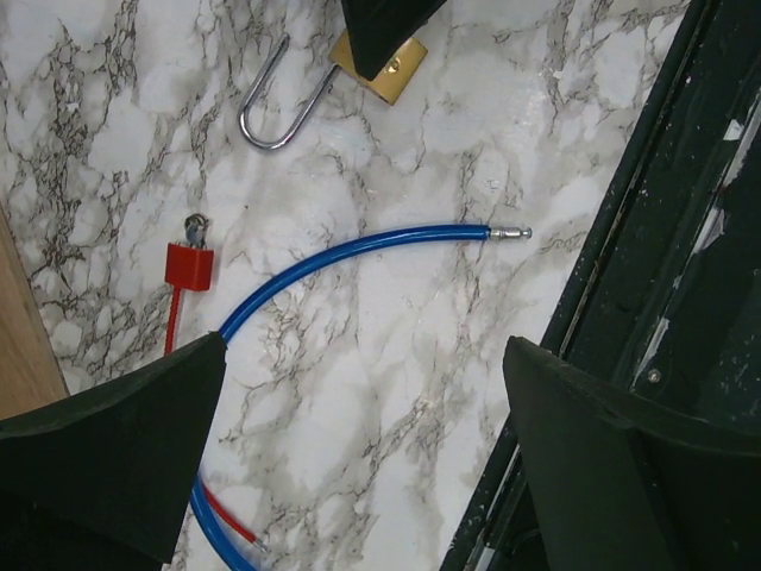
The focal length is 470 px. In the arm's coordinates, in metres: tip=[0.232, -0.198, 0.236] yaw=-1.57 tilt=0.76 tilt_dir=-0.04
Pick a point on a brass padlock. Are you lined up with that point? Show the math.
Brass padlock: at (395, 76)
Where the gripper would land if it went straight down: (364, 283)
Error right in the image ≈ 0.023 m
Error up in the image ≈ 0.150 m
Image right, in the arm's axes = (cos(yaw), sin(yaw)) = (cos(-1.57), sin(-1.57)) = (0.001, -1.000)
Image up, in the arm's axes = (-sin(yaw), cos(yaw)) = (1.000, 0.001)
Move = error right * image right + error up * image up = 0.023 * (0.001, -1.000) + 0.150 * (1.000, 0.001) = (0.150, -0.023) m
Target = tip + move = (0.232, -0.198) + (0.150, -0.023) = (0.382, -0.221) m
Distance to move = sqrt(0.150^2 + (-0.023)^2) = 0.152 m
Lined up (within 0.02 m)? 0.152 >= 0.02, so no
